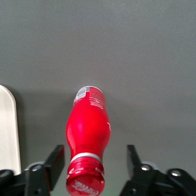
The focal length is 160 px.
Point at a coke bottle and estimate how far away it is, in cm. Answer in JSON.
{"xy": [87, 134], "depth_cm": 15.2}
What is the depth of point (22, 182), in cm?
9.4
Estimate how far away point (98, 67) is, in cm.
26.6
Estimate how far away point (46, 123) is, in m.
0.288
